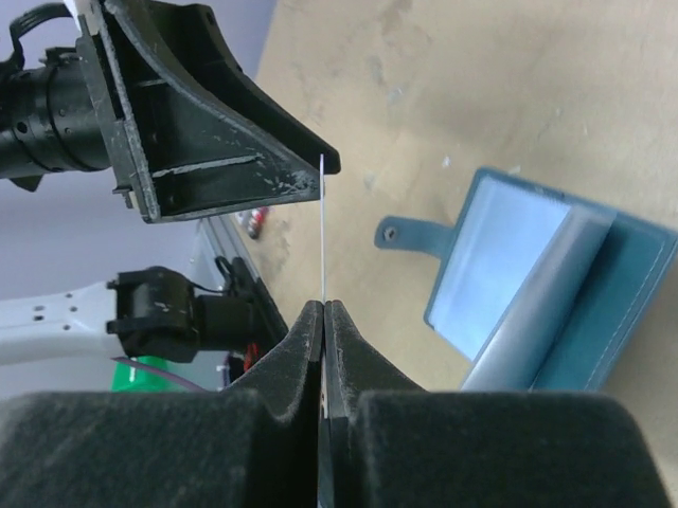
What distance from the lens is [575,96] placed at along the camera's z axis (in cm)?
23.1

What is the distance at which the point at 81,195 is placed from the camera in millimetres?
653

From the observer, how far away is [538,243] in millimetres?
228

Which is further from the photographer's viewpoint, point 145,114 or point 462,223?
point 462,223

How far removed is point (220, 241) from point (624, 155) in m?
0.563

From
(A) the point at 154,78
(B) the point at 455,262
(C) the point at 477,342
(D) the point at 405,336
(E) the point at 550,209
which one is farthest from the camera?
(D) the point at 405,336

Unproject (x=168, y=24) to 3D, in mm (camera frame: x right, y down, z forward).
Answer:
(-89, -120, 238)

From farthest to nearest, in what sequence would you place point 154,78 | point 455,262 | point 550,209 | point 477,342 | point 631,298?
1. point 455,262
2. point 477,342
3. point 550,209
4. point 154,78
5. point 631,298

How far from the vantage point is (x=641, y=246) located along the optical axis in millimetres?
153

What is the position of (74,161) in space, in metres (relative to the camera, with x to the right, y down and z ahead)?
(-0.141, -0.049, 0.241)

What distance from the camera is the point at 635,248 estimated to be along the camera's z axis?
0.156 meters

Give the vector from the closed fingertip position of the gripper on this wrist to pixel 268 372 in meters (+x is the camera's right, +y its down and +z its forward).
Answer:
(-0.008, 0.005, -0.063)

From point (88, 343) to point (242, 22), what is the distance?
0.452 m

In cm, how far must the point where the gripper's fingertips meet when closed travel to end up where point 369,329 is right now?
21.3

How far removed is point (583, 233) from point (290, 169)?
0.126 metres

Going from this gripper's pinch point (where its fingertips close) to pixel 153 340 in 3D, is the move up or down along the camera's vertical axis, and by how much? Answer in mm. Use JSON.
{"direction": "down", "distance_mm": 64}

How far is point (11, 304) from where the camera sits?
41.2cm

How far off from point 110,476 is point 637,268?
0.167 m

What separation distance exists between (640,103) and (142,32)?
217mm

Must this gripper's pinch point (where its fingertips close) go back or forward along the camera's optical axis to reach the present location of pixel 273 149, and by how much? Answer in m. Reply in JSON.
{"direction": "forward", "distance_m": 0.064}

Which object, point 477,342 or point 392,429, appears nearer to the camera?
point 392,429

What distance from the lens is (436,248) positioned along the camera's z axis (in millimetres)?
292

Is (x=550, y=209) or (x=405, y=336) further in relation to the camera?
(x=405, y=336)

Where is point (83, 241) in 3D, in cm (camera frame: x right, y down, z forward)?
(-39.0, -1.9, 68.8)

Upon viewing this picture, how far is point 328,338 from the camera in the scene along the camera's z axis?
0.106m

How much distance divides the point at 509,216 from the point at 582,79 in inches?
2.93

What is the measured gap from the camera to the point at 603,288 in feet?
0.543
